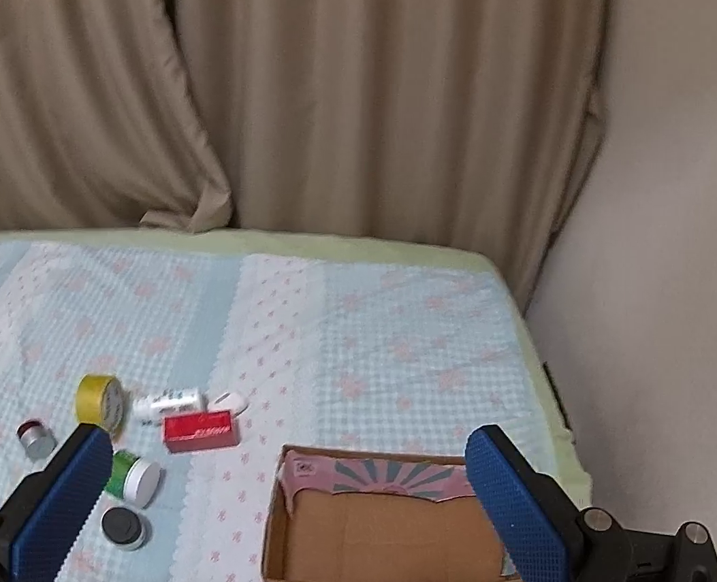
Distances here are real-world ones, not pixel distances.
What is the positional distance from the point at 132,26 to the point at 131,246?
0.52 meters

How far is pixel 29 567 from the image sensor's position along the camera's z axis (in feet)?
0.15

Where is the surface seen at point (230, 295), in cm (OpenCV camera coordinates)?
(-24.4, 0.7, 77.3)

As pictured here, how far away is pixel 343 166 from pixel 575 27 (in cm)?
63.2

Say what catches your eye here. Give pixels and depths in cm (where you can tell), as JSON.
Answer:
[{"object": "red box", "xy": [201, 433], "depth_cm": 51.0}, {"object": "open pink cardboard box", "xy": [389, 540], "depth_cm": 45.6}, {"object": "black round cap", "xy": [123, 527], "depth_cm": 37.7}, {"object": "wall", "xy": [695, 254]}, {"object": "yellow tape roll", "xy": [99, 399], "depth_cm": 47.1}]

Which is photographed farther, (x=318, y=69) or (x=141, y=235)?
(x=141, y=235)

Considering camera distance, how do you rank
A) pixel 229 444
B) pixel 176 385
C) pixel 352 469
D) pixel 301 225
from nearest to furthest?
pixel 352 469 → pixel 229 444 → pixel 176 385 → pixel 301 225

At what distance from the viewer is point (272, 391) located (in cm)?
62.0

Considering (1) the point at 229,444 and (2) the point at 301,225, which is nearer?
(1) the point at 229,444

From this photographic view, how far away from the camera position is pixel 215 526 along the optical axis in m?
0.44

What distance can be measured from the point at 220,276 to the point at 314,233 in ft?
0.99

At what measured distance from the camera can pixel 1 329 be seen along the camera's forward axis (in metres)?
0.61

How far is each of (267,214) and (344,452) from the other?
685 mm

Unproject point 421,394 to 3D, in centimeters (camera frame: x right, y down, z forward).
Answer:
(10.3, 16.1, 64.2)

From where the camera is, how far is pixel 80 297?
0.71m

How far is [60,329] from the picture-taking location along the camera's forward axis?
642 millimetres

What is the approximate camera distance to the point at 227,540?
432 mm

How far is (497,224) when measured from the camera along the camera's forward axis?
998 millimetres
